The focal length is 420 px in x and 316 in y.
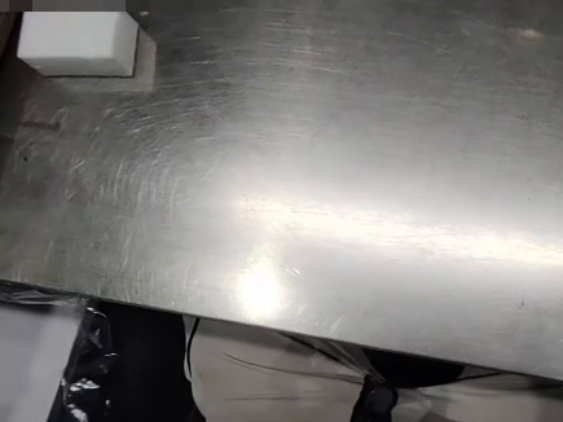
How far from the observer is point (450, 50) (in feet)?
0.947

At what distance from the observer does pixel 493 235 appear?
0.239 m

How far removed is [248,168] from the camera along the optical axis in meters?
0.297

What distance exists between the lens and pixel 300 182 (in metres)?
0.284

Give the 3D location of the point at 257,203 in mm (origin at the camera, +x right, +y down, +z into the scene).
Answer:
(-14, -6, 287)

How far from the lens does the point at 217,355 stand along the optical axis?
0.400 metres

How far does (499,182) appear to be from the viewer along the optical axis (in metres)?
0.249

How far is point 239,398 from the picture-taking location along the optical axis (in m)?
0.377

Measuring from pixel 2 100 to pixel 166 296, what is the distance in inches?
8.23

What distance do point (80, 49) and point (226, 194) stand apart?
0.470 ft

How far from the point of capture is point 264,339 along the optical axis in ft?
1.305

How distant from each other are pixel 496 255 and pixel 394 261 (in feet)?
0.207

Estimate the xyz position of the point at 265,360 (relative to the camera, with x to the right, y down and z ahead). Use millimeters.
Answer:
(-19, 183, 385)

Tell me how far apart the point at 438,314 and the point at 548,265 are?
7.9cm

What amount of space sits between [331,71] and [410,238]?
157 millimetres

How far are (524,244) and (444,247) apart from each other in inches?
1.96

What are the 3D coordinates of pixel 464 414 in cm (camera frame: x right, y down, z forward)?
(15.7, 23.9, 31.9)

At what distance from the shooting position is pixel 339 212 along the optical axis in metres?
0.270
